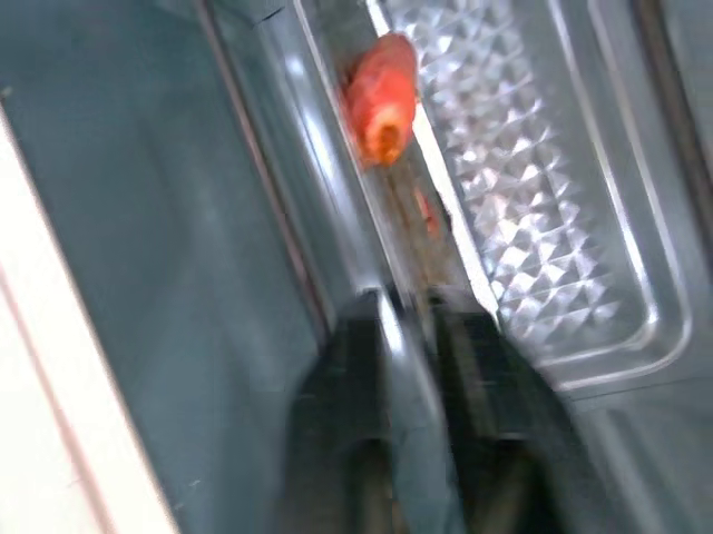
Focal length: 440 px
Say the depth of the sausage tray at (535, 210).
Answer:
About 28.1 cm.
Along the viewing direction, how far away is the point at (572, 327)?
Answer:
I'd say 27.4 cm.
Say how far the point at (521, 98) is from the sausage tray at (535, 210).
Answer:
It comes to 7.0 cm.
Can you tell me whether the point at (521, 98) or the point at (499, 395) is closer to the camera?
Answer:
Going with the point at (499, 395).
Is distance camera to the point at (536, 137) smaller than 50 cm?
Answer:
Yes.
